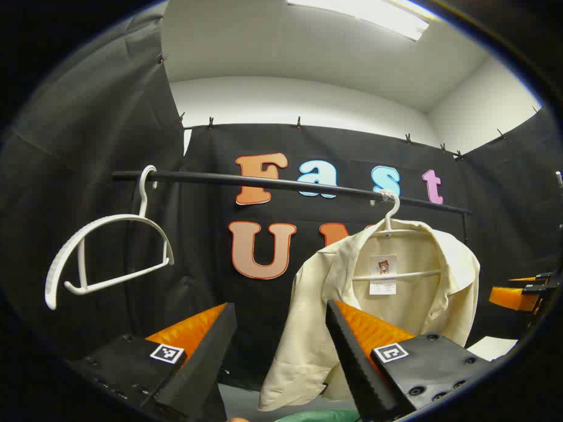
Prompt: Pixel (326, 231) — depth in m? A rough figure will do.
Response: Approx. 0.88 m.

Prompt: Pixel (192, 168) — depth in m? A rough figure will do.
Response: Approx. 1.00 m.

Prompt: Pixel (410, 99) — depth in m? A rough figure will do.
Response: Approx. 1.83 m.

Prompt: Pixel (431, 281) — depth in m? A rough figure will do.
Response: Approx. 0.28 m.

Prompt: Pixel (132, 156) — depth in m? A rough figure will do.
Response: Approx. 0.51 m.

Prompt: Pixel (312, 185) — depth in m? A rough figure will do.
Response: Approx. 0.33 m.

